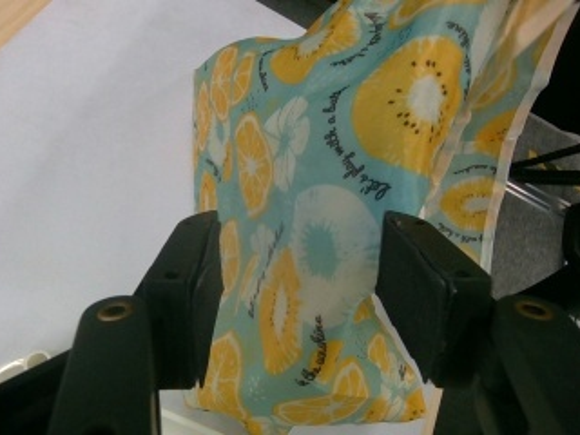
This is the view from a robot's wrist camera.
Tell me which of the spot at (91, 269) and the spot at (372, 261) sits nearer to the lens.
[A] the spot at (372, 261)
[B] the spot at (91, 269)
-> [A] the spot at (372, 261)
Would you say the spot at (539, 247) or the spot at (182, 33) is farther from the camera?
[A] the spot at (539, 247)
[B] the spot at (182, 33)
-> [A] the spot at (539, 247)
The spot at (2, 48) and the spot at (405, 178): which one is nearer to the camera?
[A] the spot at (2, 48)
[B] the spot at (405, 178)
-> [B] the spot at (405, 178)
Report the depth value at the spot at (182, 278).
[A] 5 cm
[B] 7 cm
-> [B] 7 cm
